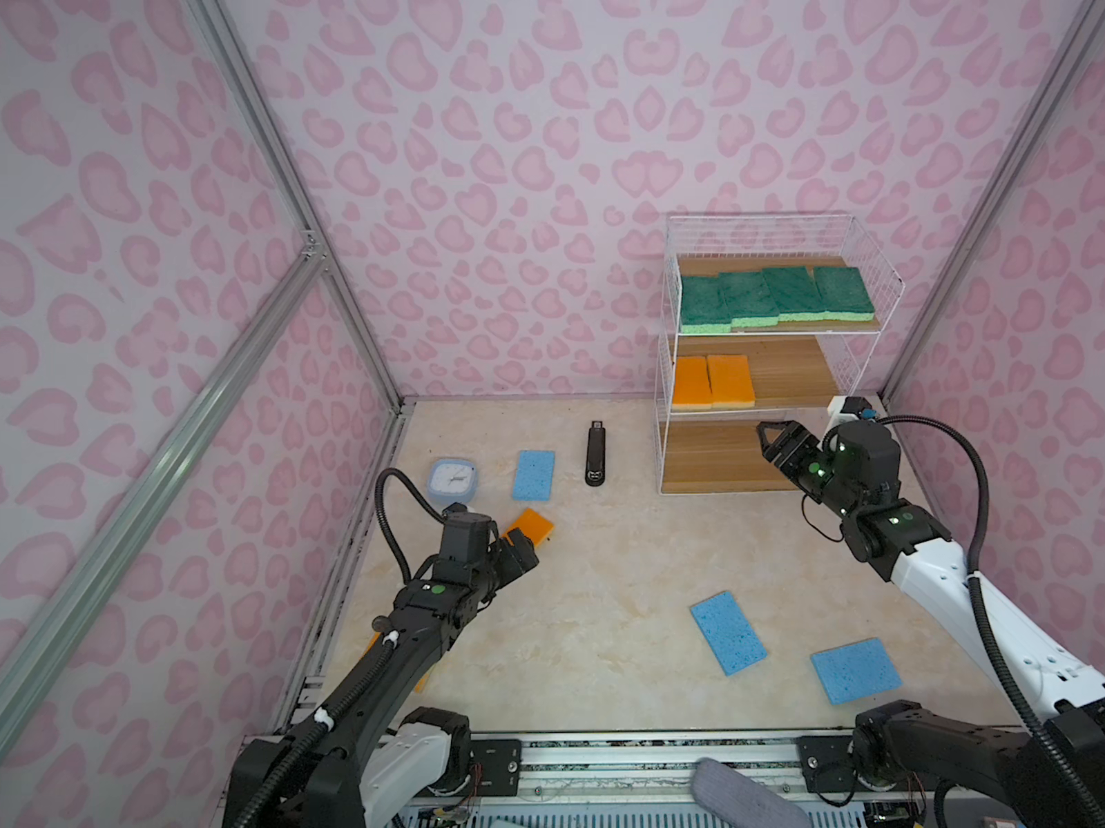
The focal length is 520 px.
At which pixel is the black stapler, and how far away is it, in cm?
(596, 455), 108.2 cm
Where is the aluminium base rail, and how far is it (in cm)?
(767, 764), 76.1 cm
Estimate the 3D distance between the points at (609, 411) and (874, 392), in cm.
65.1
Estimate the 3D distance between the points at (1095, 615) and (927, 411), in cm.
50.2
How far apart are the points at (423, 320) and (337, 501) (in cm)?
41.4
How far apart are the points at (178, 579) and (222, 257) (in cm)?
45.4
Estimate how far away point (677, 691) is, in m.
0.82
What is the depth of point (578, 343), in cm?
114.5
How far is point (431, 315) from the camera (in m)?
1.09
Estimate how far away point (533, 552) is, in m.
0.79
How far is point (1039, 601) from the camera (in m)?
0.84
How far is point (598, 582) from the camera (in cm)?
93.8
